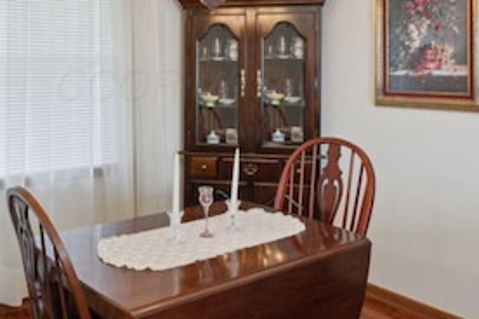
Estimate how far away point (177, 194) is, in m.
1.965
